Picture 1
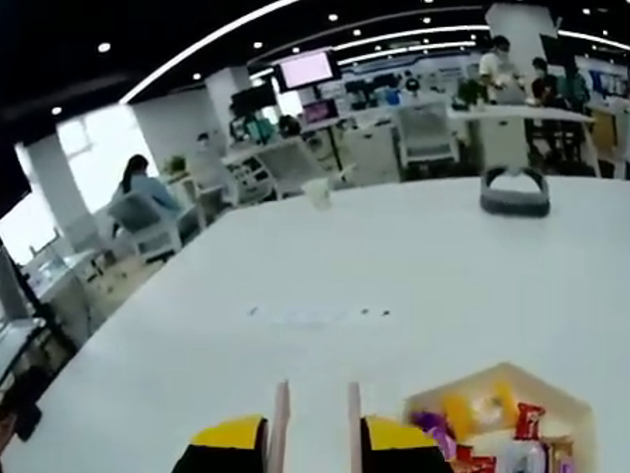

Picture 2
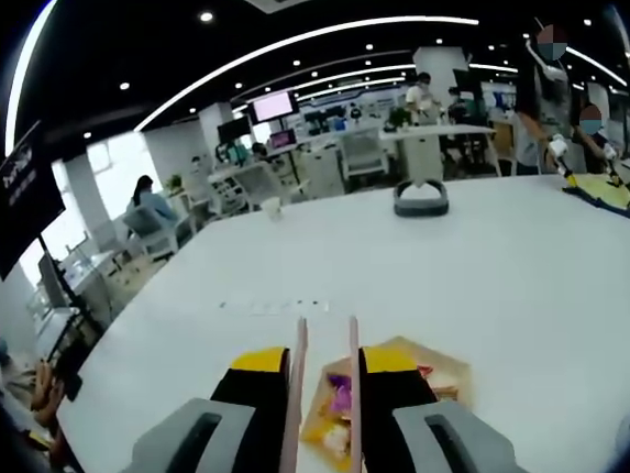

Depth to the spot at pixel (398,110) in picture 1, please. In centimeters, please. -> I'd say 236 centimetres.
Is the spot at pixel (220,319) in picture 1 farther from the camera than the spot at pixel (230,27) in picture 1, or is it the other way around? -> Farther: the spot at pixel (230,27) in picture 1
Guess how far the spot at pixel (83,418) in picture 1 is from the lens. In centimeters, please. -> Maybe 34 centimetres.
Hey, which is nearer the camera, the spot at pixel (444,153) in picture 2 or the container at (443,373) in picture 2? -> The container at (443,373) in picture 2 is nearer.
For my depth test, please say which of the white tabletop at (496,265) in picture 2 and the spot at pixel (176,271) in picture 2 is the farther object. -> The spot at pixel (176,271) in picture 2 lies farther out.
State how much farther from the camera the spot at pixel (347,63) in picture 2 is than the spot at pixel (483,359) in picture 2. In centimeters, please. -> by 448 centimetres
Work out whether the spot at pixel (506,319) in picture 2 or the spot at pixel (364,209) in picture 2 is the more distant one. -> The spot at pixel (364,209) in picture 2 is farther.
